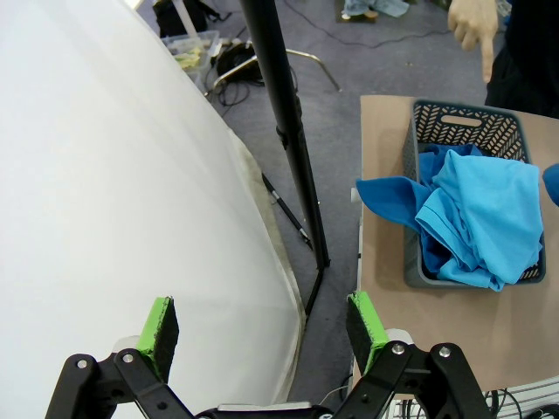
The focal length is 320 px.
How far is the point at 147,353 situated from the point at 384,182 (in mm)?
380

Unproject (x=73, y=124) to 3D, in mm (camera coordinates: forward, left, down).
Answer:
(278, 217, -92)

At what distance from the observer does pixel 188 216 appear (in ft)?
1.785

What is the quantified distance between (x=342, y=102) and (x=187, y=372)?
1.616 m

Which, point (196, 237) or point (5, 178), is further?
point (196, 237)

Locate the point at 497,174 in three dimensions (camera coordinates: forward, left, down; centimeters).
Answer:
(33.9, -28.2, -4.8)

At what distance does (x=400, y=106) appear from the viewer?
2.001 ft

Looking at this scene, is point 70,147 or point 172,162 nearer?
point 70,147

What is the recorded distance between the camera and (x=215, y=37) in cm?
186.7

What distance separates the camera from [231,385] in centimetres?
54.6

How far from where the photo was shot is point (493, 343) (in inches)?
17.14

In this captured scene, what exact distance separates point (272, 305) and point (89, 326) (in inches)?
28.58

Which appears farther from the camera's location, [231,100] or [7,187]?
[231,100]

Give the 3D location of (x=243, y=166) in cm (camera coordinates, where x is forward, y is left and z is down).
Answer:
(157.3, 17.5, -22.6)

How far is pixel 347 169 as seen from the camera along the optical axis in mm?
1545

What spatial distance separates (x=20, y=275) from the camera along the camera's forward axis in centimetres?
17.3

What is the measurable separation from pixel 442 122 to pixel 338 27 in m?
1.788

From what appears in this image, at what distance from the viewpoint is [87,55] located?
0.354 m

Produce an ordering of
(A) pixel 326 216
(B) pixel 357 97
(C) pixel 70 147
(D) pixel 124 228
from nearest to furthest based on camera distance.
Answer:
1. (C) pixel 70 147
2. (D) pixel 124 228
3. (A) pixel 326 216
4. (B) pixel 357 97

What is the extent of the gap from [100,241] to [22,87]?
0.171 metres

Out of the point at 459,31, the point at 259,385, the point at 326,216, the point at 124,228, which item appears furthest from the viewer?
the point at 326,216

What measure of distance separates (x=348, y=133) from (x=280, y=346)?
1132 millimetres

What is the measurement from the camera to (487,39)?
37.4 cm
